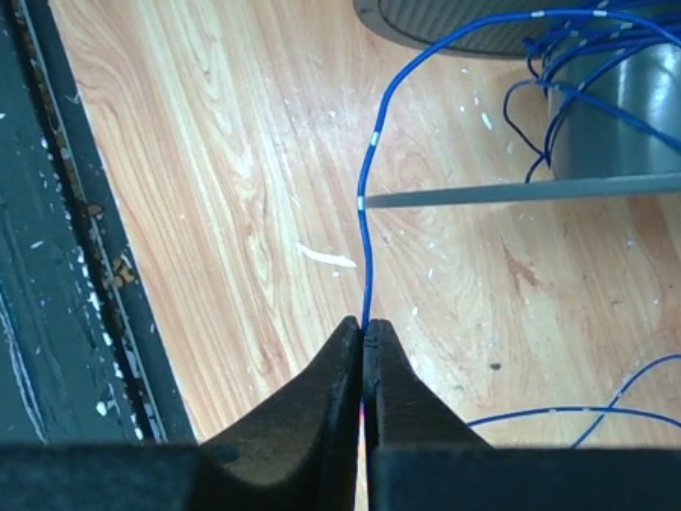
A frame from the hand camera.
The range from the camera to pixel [662, 46] is six inches.
The camera's distance to pixel [291, 373] comes out to fourteen inches.
The camera is separated from pixel [167, 341] by fifteen inches.
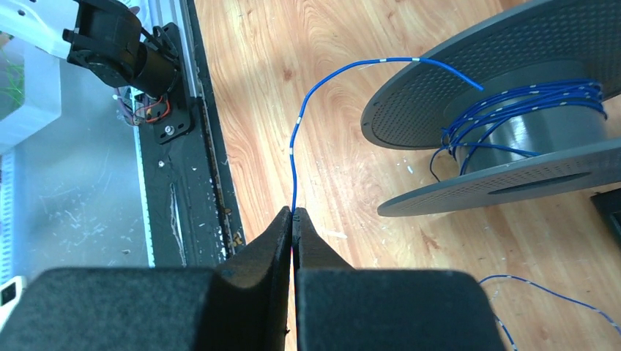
The range from the camera to pixel [140, 60] is seventeen inches.
The camera's distance to pixel [551, 22] comes out to five inches.
The camera is separated from pixel [212, 241] by sixteen inches.
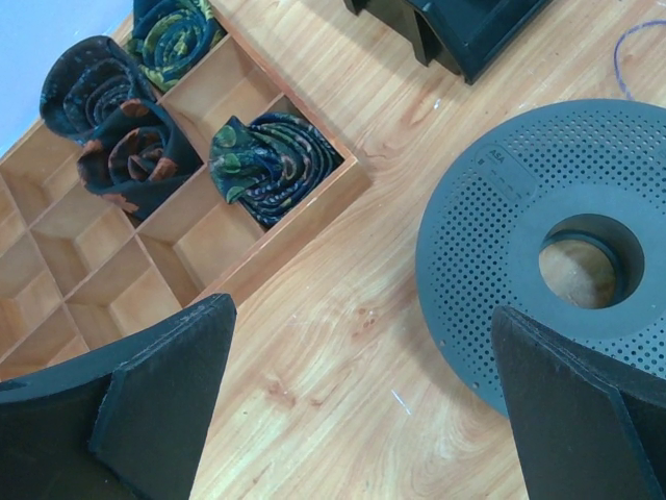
The range from the camera to pixel [579, 265] is twelve inches.
The camera's distance to pixel [372, 327] comes out to thirteen inches.
The camera is separated from pixel [399, 325] by thirteen inches.
